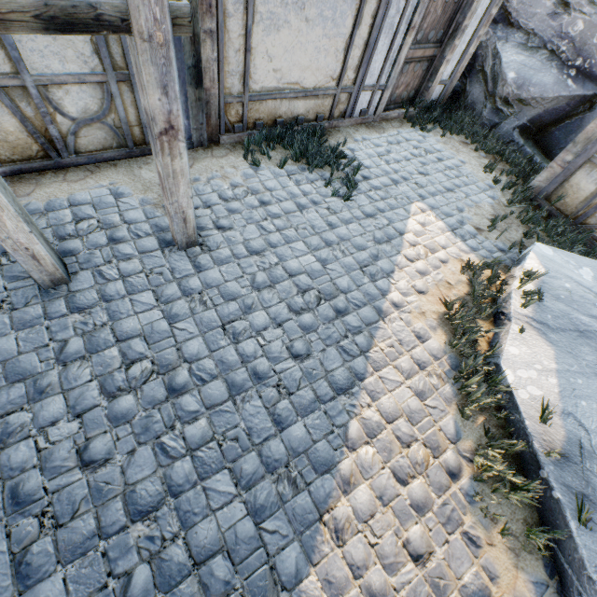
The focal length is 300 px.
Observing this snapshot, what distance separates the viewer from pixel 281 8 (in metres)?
3.85

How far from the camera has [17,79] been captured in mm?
3090

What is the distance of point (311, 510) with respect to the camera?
254 cm

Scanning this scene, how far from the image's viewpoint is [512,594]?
252 cm

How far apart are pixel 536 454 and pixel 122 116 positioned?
6.07m

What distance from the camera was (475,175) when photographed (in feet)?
19.6

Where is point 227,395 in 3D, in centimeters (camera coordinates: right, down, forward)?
(-69, 94, 289)

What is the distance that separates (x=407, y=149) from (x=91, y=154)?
5429 mm

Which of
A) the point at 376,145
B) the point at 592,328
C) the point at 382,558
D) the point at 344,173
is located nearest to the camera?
the point at 382,558

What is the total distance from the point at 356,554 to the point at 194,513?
1367 millimetres

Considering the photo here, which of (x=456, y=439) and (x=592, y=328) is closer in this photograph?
(x=456, y=439)

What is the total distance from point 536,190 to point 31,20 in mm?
7327

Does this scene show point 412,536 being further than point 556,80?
No

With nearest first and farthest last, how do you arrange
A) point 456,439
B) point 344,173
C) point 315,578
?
point 315,578 → point 456,439 → point 344,173

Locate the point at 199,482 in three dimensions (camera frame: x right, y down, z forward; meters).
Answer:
(-0.83, 1.54, 2.49)

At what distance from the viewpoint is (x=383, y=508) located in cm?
266

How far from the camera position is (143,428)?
2.61 metres

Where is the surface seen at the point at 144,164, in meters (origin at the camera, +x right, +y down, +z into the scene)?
(-2.22, -1.93, 4.30)

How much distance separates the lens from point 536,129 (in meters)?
6.65

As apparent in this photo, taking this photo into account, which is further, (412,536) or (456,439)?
(456,439)

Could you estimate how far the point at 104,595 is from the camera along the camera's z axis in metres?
2.06

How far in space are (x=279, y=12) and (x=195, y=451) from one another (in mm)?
5236

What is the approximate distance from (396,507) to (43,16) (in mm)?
4262
